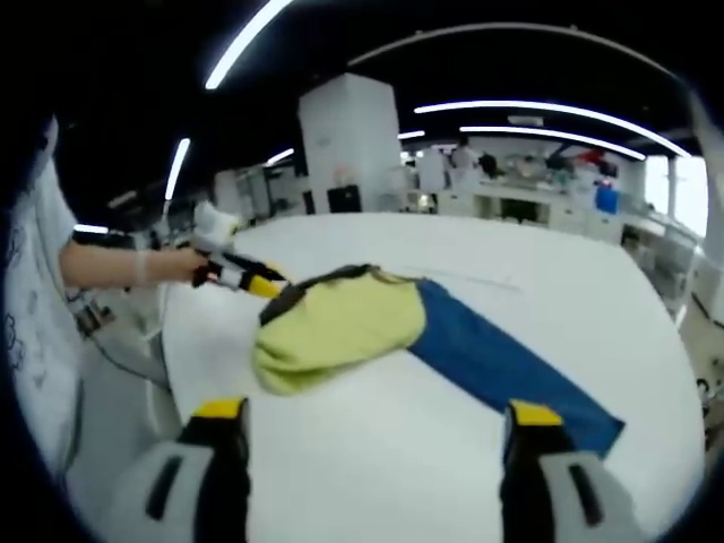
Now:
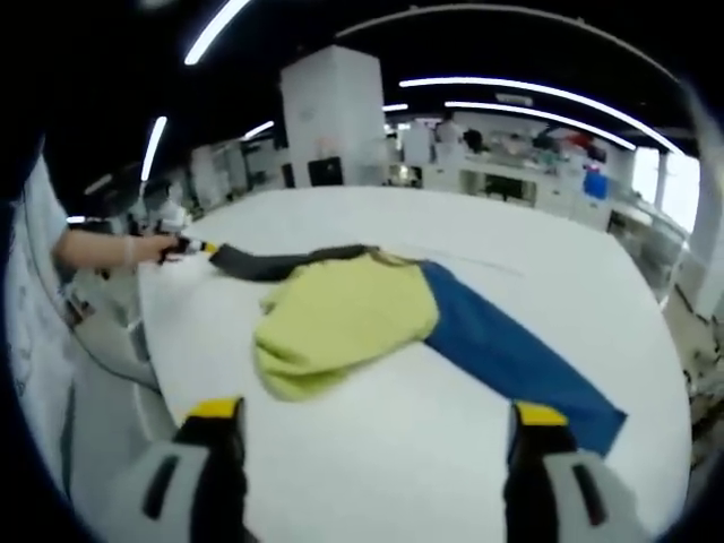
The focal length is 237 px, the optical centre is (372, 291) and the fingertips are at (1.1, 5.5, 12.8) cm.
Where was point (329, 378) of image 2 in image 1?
[318, 376]
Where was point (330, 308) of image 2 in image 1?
[327, 318]
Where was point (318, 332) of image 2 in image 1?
[311, 336]
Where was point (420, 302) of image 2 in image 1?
[409, 315]
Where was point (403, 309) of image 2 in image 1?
[392, 320]
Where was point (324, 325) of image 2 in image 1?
[318, 331]
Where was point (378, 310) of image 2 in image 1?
[369, 321]
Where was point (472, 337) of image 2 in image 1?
[455, 346]
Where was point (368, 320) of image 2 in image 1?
[358, 329]
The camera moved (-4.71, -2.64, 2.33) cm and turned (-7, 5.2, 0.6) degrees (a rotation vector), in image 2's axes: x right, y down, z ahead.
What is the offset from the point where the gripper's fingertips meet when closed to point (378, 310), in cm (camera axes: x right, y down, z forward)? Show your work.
Match in image 1: (369, 321)
Lens distortion: small
Without the rotation = (369, 321) rotated by (7, -5.2, -0.6) degrees = (348, 292)
Disparity in x = 348 - 378 = -30 px
Pixels from centre = 348 - 372 = -24 px
Depth = (focal length * move right - pixels from centre * move ahead) / disparity = (237 * (-4.71) - (-24) * 2.33) / (-30) = (-1116.27 - (-55.92)) / (-30) = -1060.35 / (-30) = 35.3 cm
Right of the camera = (x - centre x) * depth / focal length = (378 - 372) * 35.3 / 237 = 0.9 cm
Down from the camera = (y - centre y) * depth / focal length = (310 - 291) * 35.3 / 237 = 2.8 cm
Offset = (right, down, depth) - fingertips = (0.9, 2.8, 35.3) - (1.1, 5.5, 12.8) = (-0.2, -2.7, 22.5) cm
Would closing now pinch that exact spot? no
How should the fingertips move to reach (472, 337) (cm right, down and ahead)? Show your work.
Match in image 1: (455, 346)
Lens distortion: small
Without the rotation = (455, 346) rotated by (7, -5.2, -0.6) degrees = (431, 314)
Disparity in x = 431 - 472 = -41 px
Pixels from centre = 431 - 372 = 59 px
Depth = (focal length * move right - pixels from centre * move ahead) / disparity = (237 * (-4.71) - 59 * 2.33) / (-41) = (-1116.27 - 137.47) / (-41) = -1253.74 / (-41) = 30.6 cm
Right of the camera ≈ 13.9 cm
Down from the camera ≈ 6.4 cm
Offset = (right, down, depth) - fingertips = (13.9, 6.4, 30.6) - (1.1, 5.5, 12.8) = (12.8, 0.9, 17.8) cm
Would closing now pinch that exact spot? no
